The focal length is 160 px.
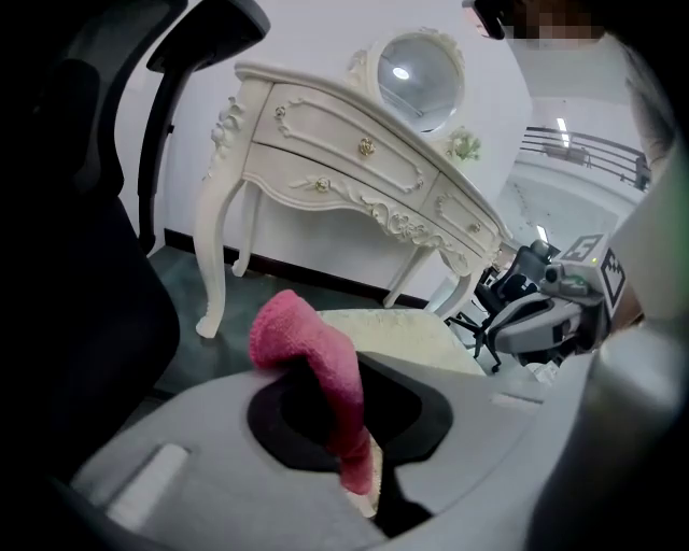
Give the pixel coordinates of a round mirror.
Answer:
[420,69]

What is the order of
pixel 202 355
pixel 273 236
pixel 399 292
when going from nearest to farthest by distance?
pixel 202 355 < pixel 273 236 < pixel 399 292

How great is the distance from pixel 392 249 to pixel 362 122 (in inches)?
30.86

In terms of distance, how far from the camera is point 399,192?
0.346 m

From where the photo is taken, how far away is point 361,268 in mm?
1001

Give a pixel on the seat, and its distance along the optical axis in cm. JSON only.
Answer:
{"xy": [404, 334], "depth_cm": 25.4}

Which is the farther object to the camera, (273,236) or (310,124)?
(273,236)

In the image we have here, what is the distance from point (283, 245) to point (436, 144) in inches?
37.26

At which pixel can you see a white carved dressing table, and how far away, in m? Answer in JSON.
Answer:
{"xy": [354, 173], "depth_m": 0.297}

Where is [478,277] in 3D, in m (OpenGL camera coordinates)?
(0.584, -0.022, -0.589)

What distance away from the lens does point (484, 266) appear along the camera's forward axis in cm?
56.5

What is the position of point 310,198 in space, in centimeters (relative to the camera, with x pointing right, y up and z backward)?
(-6.7, 14.6, -30.2)

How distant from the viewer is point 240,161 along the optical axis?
0.247 m

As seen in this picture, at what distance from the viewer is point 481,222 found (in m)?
0.417

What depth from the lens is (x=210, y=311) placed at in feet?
1.410

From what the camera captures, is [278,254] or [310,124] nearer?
[310,124]

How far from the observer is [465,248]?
46.7cm

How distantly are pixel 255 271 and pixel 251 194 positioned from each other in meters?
0.447

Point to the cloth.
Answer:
[315,364]

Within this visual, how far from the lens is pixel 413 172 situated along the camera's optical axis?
32.5cm

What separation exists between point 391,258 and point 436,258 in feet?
1.224
